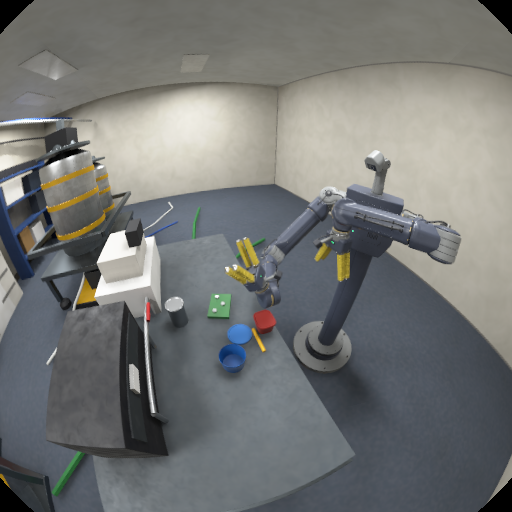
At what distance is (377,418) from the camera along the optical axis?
1.014m

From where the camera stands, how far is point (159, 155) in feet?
14.991

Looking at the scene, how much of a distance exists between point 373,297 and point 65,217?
12.083 ft

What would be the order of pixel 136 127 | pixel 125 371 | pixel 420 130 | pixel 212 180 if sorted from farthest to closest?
pixel 212 180
pixel 136 127
pixel 420 130
pixel 125 371

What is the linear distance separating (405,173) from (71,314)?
3.720 m

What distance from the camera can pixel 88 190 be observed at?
5.507 feet

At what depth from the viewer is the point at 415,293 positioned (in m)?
2.147

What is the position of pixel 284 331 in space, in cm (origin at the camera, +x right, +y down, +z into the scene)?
(26.6, 70.4, 180.2)

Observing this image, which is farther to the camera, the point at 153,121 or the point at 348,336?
the point at 153,121

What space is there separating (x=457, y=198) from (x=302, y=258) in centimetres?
239.6

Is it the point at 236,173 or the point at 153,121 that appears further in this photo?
the point at 236,173

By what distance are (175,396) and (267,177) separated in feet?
20.814

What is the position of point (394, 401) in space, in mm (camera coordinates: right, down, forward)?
(1138, 1195, 1097)

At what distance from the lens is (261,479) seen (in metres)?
0.339

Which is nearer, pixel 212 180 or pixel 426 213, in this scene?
pixel 426 213

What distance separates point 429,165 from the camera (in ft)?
6.214

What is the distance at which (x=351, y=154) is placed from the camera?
3225 millimetres

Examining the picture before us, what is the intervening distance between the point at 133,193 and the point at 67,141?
3818 mm

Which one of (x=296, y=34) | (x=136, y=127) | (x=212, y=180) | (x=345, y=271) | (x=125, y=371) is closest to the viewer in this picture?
(x=125, y=371)

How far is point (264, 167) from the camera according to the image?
19.379 ft

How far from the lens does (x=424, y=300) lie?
6.643 feet

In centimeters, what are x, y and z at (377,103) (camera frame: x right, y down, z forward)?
(199.8, -250.8, 226.8)

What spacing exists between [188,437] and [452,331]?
2856 mm
